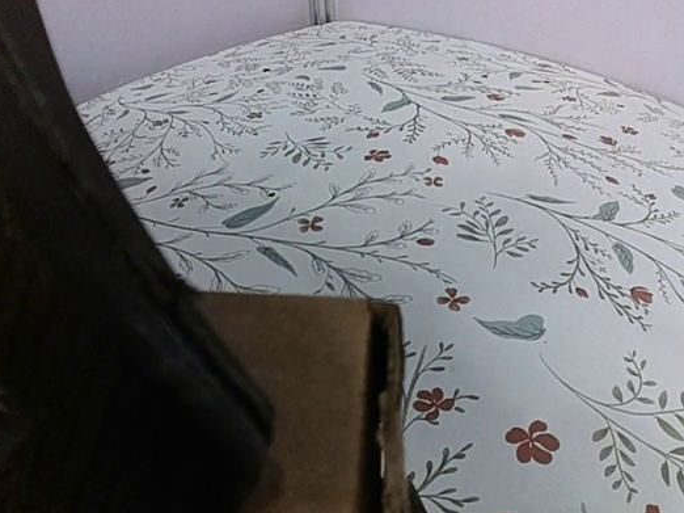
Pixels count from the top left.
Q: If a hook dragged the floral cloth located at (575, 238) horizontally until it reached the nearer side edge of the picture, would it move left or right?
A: Right
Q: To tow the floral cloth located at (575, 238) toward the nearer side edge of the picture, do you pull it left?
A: No
